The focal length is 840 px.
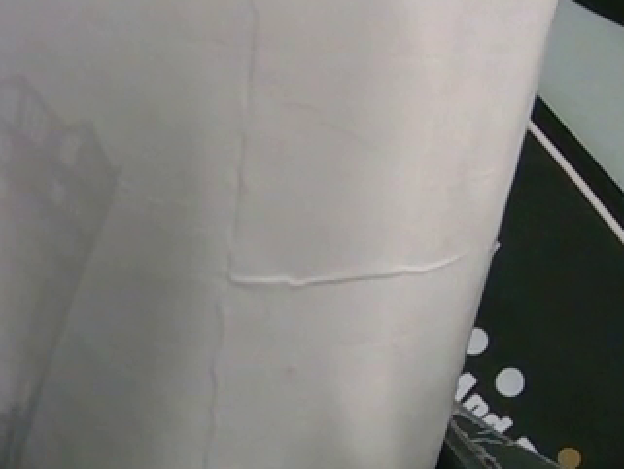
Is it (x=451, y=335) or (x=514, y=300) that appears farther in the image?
(x=514, y=300)

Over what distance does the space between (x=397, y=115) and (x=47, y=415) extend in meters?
0.045

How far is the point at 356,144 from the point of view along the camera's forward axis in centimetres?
7.0

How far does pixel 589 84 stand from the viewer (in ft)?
1.327

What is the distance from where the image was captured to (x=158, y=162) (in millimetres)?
69

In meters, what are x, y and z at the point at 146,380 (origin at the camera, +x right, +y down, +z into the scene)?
(-0.016, 0.014, 0.077)

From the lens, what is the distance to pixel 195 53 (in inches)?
2.58

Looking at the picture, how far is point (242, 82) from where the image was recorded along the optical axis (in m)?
0.066

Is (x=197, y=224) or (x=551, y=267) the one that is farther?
(x=551, y=267)

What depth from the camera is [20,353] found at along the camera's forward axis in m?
0.081

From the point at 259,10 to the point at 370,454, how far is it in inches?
1.82

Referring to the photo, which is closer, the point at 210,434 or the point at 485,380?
the point at 210,434

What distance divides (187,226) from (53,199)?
1.3 cm

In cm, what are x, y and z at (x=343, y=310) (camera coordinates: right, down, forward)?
(0.3, 0.7, 7.6)

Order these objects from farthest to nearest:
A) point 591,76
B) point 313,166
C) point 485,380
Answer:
point 591,76 → point 485,380 → point 313,166

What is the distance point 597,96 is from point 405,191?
0.353 meters

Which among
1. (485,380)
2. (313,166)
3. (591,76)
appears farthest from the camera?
(591,76)

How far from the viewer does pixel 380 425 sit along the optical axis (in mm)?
85

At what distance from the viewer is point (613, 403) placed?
33.3 centimetres

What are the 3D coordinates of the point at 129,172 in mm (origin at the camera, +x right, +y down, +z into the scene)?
(-15, -5, 69)

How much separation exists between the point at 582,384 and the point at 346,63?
0.301 meters

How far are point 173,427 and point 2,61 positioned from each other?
3.7 cm

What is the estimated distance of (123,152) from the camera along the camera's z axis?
69 millimetres
